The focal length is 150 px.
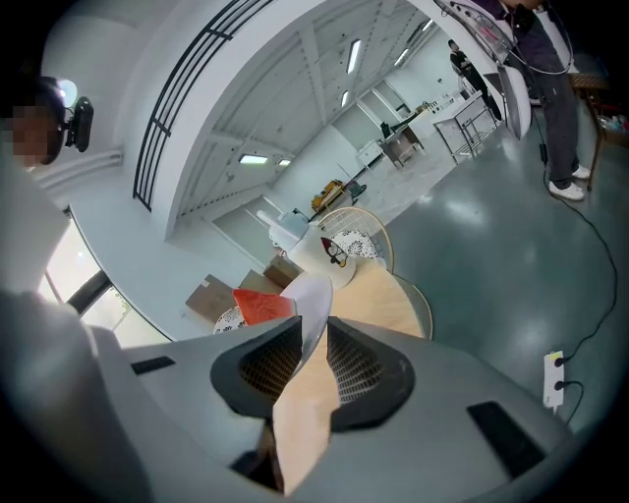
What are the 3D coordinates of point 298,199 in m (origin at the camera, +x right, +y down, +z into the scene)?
(-0.703, -2.008, 6.257)

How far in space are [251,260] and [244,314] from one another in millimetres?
3526

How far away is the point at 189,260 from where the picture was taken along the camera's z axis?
2.198 metres

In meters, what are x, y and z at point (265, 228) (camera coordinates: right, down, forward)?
(-1.584, -0.582, 4.693)

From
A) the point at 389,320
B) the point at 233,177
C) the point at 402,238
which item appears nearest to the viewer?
the point at 389,320

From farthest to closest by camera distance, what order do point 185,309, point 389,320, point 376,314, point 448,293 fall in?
1. point 185,309
2. point 448,293
3. point 376,314
4. point 389,320

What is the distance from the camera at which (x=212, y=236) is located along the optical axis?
2893 millimetres

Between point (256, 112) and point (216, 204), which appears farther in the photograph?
point (216, 204)

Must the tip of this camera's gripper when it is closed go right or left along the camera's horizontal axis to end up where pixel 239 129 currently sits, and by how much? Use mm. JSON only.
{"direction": "left", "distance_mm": 1267}

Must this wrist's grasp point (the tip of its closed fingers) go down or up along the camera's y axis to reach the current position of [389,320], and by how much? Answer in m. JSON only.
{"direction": "down", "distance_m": 0.038}

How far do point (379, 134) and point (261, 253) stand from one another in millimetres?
6105

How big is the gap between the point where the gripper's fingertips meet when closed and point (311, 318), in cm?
2.7

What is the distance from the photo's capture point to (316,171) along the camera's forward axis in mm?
5623

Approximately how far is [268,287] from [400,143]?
447.9 centimetres

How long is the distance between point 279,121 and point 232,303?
382.8cm

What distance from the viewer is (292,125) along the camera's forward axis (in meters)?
3.331

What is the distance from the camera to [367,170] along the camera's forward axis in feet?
17.726

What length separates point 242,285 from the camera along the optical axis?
8.842ft

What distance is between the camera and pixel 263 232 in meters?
4.488

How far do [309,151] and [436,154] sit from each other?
4.535m

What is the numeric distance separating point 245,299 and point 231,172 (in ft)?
11.000

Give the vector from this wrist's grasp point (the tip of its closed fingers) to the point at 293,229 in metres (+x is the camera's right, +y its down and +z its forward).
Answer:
(-0.027, -0.080, 0.130)

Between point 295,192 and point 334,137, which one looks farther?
point 295,192

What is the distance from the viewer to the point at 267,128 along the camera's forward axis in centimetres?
265.7

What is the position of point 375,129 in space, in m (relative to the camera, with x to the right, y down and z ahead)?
(2.368, -4.523, 4.630)

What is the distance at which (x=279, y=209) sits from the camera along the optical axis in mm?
5761

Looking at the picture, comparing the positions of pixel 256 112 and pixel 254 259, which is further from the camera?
pixel 254 259
